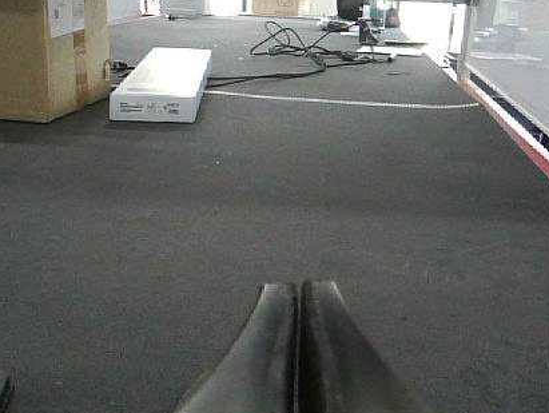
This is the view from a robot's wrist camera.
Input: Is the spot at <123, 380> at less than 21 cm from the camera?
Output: Nope.
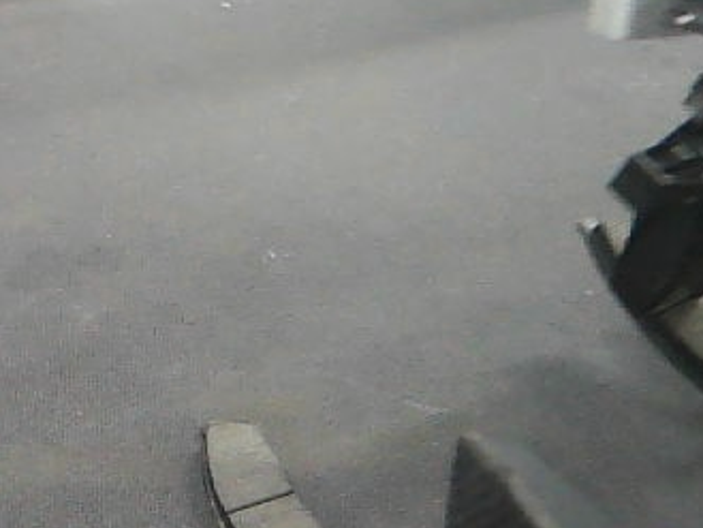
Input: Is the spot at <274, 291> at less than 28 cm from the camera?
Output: Nope.
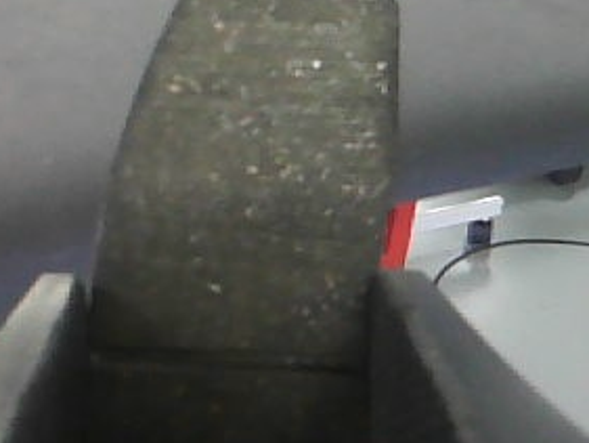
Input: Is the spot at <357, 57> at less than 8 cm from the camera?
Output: Nope.
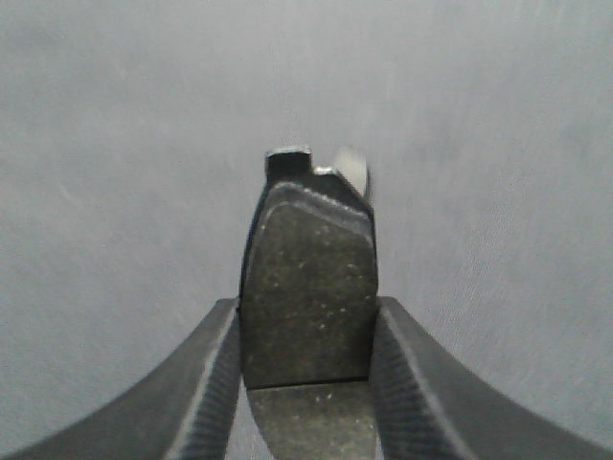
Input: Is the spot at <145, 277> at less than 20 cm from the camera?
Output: Nope.
